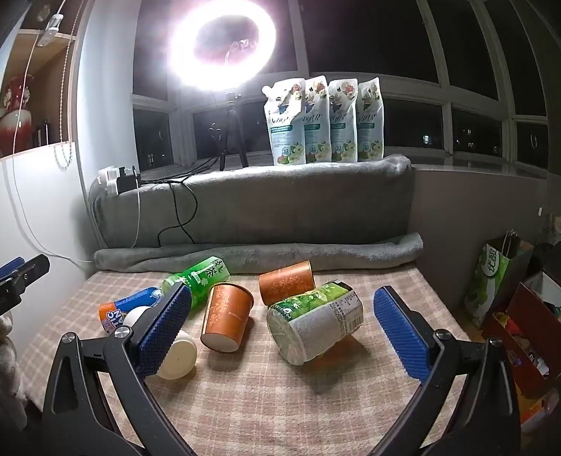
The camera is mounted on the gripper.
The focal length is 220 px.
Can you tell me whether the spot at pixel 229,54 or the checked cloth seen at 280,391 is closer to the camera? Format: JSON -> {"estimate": "checked cloth seen at 280,391"}
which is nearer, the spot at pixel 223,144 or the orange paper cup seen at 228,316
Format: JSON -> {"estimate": "orange paper cup seen at 228,316"}
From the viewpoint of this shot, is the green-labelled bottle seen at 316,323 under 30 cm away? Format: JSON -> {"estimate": true}
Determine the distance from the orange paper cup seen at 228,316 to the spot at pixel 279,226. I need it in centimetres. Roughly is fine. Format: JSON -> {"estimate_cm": 24}
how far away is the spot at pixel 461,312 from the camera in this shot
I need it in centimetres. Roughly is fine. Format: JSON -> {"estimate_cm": 50}
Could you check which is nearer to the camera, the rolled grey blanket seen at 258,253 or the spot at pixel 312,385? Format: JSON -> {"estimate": "spot at pixel 312,385"}
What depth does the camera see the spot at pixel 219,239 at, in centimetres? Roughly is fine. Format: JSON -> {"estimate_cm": 48}
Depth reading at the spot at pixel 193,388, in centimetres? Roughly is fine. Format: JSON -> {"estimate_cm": 20}
